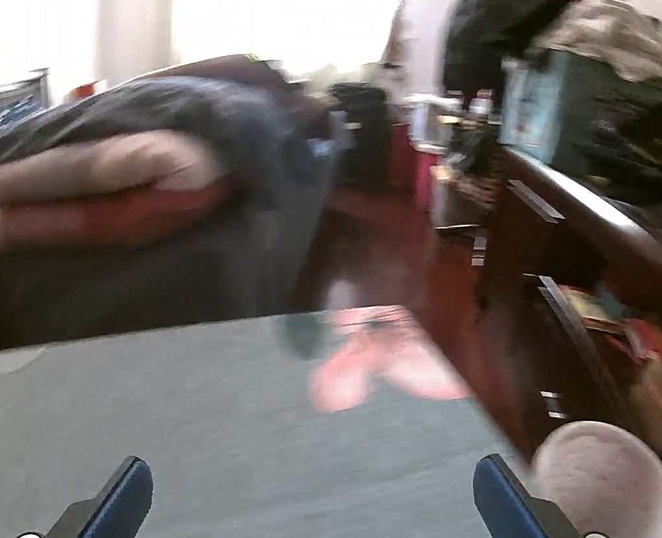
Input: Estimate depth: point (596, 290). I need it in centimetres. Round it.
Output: 90 cm.
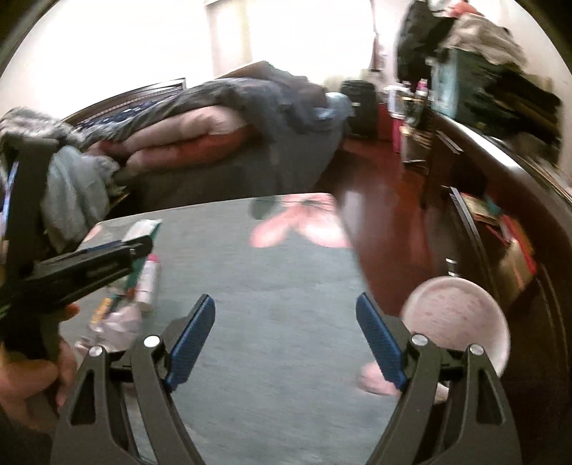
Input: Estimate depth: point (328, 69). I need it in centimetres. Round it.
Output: 224 cm.
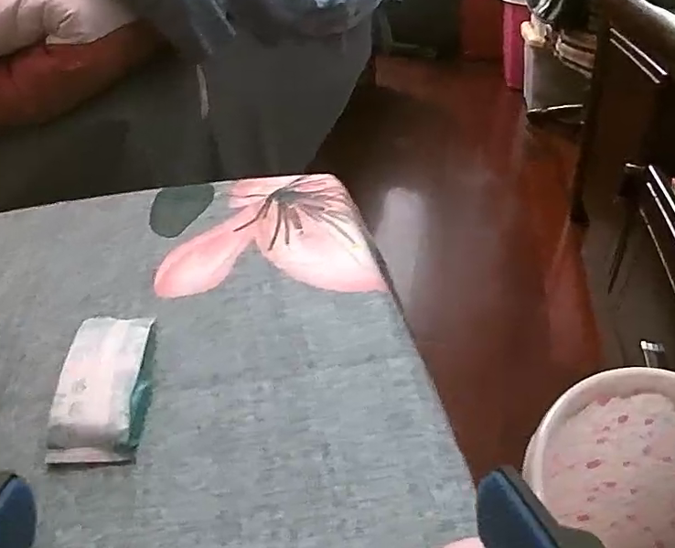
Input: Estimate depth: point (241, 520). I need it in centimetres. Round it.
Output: 20 cm.
